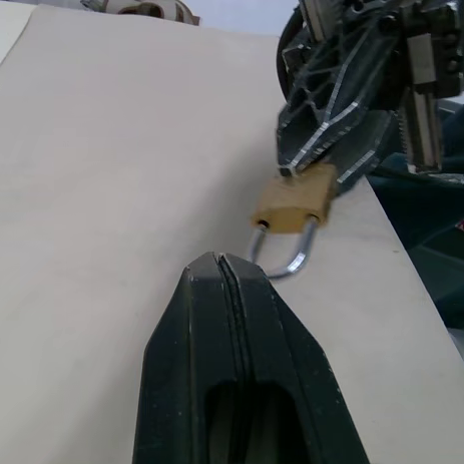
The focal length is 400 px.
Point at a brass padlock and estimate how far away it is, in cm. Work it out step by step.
Pixel: (295, 202)
Edges: (258, 204), (317, 228)
Size in pixels = √((317 - 258)² + (228 - 204)²) = 64 px
Actual size ≈ 1.9 cm
Distance from the camera = focal length × actual size / size in pixels = 400 × 1.9 / 64 = 11.9 cm
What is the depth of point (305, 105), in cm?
12.5
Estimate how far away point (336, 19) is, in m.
0.151
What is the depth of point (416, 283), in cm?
27.9
